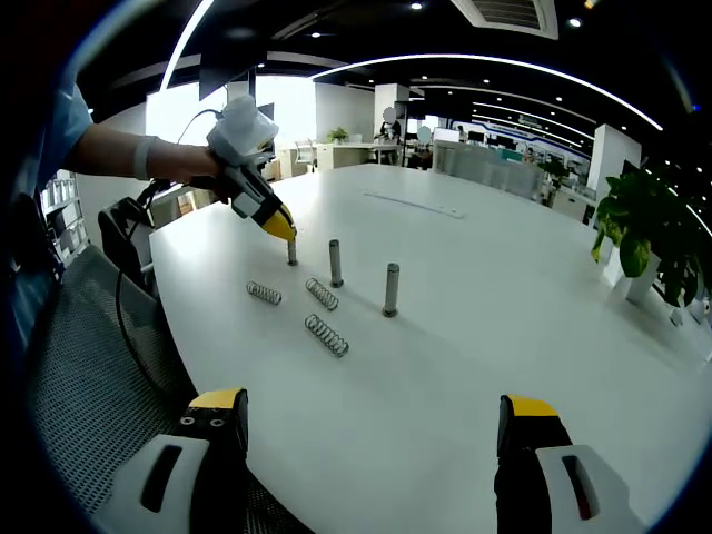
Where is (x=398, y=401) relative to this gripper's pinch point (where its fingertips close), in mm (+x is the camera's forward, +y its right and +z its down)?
(44, 21, 31)

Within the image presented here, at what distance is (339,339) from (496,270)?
0.869 feet

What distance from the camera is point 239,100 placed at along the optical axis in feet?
0.551

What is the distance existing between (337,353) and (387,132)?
4.460 meters

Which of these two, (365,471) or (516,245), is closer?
(365,471)

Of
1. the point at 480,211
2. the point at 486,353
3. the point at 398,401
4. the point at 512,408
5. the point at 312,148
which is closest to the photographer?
the point at 512,408

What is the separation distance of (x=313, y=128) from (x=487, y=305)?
16.882 ft

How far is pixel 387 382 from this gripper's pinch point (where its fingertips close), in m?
0.064

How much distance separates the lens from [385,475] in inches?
4.74

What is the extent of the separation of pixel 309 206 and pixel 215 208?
1.130 ft

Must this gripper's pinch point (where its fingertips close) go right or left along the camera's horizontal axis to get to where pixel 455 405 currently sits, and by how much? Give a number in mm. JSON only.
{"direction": "right", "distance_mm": 68}

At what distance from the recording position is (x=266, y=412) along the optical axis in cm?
15.5

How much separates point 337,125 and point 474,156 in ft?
14.966

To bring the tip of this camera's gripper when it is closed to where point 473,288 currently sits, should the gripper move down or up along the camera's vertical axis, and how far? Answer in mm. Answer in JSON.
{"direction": "up", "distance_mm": 56}

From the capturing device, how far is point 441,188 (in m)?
0.759

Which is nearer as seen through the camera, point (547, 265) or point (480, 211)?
point (547, 265)

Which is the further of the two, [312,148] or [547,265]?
[312,148]

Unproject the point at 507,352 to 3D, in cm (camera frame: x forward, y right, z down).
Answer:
(20.4, 14.4, 7.0)

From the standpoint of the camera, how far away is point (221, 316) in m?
0.239

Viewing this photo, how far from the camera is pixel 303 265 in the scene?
330 mm

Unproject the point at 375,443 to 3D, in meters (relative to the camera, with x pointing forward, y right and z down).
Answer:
(0.141, 0.006, 0.113)

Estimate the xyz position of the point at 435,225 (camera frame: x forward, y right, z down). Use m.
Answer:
(0.464, 0.141, -0.122)

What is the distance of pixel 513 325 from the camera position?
234 millimetres

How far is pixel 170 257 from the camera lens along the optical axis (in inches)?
14.11

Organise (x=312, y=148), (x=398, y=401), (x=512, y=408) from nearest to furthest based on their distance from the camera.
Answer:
(x=512, y=408) < (x=398, y=401) < (x=312, y=148)

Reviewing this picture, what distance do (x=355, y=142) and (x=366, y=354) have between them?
14.916 feet

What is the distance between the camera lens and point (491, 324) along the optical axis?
0.780 feet
